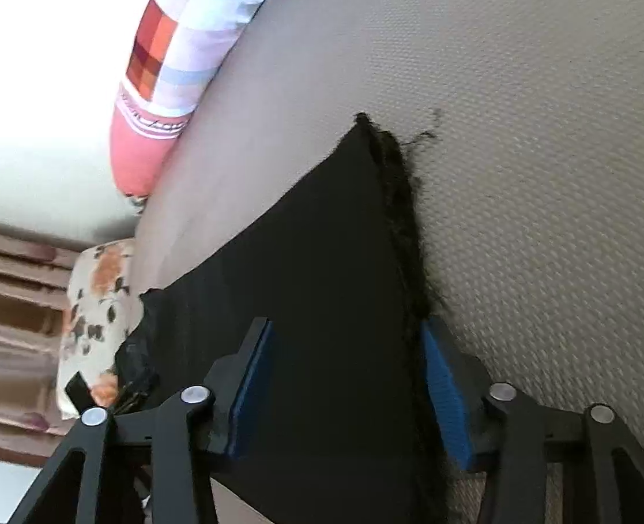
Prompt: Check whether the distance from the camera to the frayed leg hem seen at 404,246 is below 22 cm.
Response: Yes.

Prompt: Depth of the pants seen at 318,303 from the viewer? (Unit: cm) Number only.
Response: 17.7

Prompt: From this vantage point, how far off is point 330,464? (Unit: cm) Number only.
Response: 15.3

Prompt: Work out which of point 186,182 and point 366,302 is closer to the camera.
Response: point 366,302

